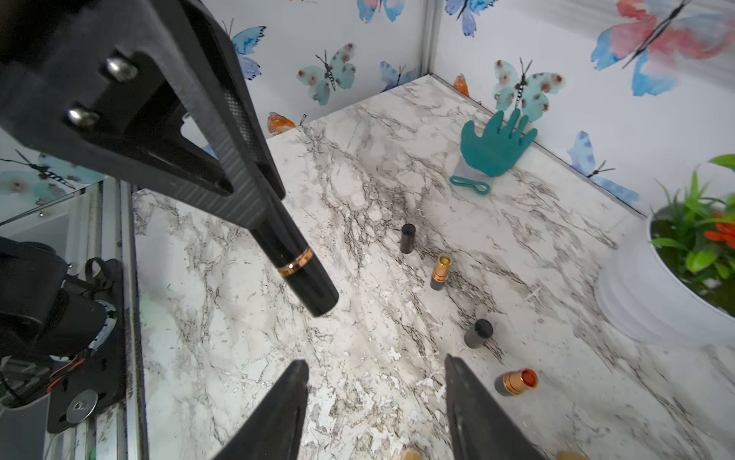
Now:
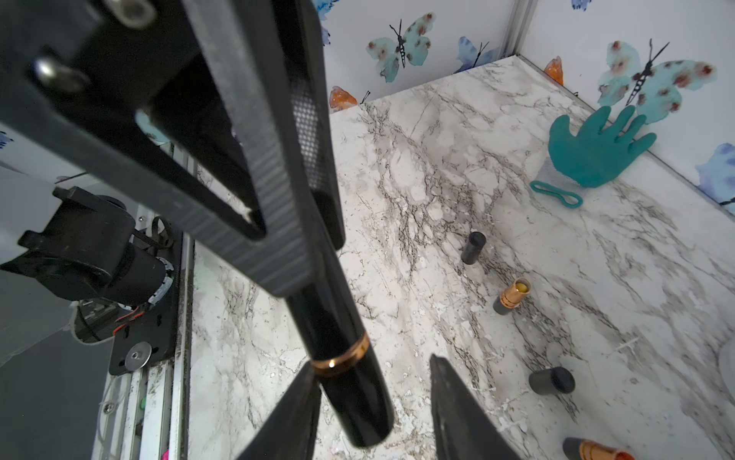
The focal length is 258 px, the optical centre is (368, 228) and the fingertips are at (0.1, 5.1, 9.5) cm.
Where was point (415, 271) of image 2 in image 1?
[362, 267]
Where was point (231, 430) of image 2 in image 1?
[197, 454]
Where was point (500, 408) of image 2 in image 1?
[443, 367]
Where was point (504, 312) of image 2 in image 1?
[439, 287]
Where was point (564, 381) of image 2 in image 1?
[485, 328]
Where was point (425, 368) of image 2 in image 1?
[379, 349]
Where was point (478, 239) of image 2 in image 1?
[410, 230]
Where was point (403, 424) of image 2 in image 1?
[364, 402]
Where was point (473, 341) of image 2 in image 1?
[417, 317]
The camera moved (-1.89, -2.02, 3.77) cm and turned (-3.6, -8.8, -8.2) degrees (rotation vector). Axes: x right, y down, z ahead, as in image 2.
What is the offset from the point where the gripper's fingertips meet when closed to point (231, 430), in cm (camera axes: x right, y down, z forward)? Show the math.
Same point in image 1: (197, 454)
Lens distortion: small
With the camera's turn undone = (197, 454) rotated by (3.6, 8.8, 8.2) degrees = (231, 389)
Disparity in y = 389 - 430 = -41 px
Pixels from centre = 389 - 228 = 161 px
Depth = (focal length · move down - pixels from centre · move ahead) / disparity = (258 · (-2.02) - 161 · 3.77) / (-41) = (-521.16 - 606.97) / (-41) = -1128.13 / (-41) = 27.5 cm
Right of the camera ≈ -14.7 cm
Down from the camera ≈ 20.1 cm
Offset = (right, down, depth) - fingertips = (-14.7, 20.1, 27.5) - (0.1, 5.1, 9.5) = (-14.8, 15.0, 18.0) cm
Between the fingers? no
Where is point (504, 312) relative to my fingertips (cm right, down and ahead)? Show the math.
Same point in image 1: (439, 287)
Lens distortion: small
With the camera's turn undone = (439, 287) rotated by (3.6, 8.8, 8.2) degrees = (474, 286)
Disparity in x = 474 - 504 = -30 px
Pixels from centre = 474 - 368 = 106 px
Depth = (focal length · move right - pixels from centre · move ahead) / disparity = (258 · (-1.89) - 106 · 3.77) / (-30) = (-487.62 - 399.62) / (-30) = -887.24 / (-30) = 29.6 cm
Right of the camera ≈ 15.6 cm
Down from the camera ≈ 9.0 cm
Offset = (right, down, depth) - fingertips = (15.6, 9.0, 29.6) - (0.1, 5.1, 9.5) = (15.5, 3.9, 20.1) cm
Between the fingers? no
